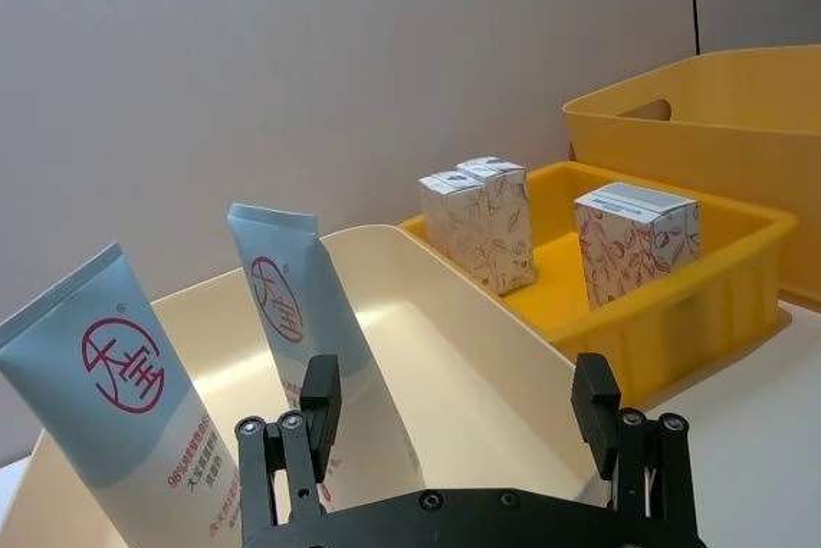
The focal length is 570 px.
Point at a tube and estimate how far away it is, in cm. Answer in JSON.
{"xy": [86, 353], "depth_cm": 19.7}
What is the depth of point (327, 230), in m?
0.485
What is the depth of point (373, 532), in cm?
11.4
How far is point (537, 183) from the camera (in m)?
0.513
